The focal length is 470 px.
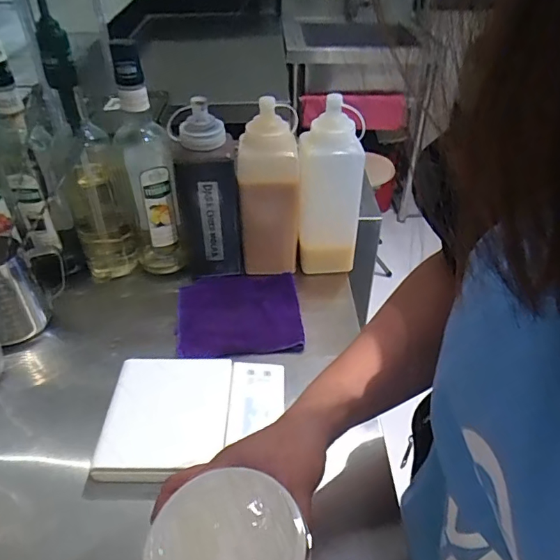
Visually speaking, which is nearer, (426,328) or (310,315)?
(426,328)

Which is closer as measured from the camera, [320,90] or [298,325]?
[298,325]

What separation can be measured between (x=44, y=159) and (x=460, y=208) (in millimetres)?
532

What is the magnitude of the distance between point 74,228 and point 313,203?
0.367 metres

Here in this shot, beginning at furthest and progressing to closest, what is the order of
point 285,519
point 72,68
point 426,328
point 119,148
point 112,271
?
1. point 112,271
2. point 119,148
3. point 72,68
4. point 426,328
5. point 285,519

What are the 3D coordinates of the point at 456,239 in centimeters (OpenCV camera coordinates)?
(14.5, -3.3, 38.7)

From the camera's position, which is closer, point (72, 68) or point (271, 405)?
point (271, 405)

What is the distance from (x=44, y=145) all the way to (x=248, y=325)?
0.352m

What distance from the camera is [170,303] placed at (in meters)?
0.715

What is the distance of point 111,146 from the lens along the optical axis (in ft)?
2.035

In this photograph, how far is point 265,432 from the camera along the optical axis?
0.356 meters

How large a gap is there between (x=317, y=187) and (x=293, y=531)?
0.432m

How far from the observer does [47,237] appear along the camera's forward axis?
2.133ft

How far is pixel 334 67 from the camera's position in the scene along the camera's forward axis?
2.227m

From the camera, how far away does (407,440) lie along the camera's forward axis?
0.481 metres

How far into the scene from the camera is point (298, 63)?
79.85 inches

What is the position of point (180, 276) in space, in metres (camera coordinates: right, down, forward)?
(-0.151, -0.006, 0.716)

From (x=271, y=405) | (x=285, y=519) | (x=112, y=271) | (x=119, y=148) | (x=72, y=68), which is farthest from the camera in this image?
(x=112, y=271)

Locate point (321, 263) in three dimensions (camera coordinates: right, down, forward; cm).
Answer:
(6.1, -2.4, 69.3)

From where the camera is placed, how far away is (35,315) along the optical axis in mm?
610

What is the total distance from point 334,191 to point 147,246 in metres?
0.304

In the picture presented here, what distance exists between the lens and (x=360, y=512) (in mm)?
540

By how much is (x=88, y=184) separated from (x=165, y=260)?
0.491 ft
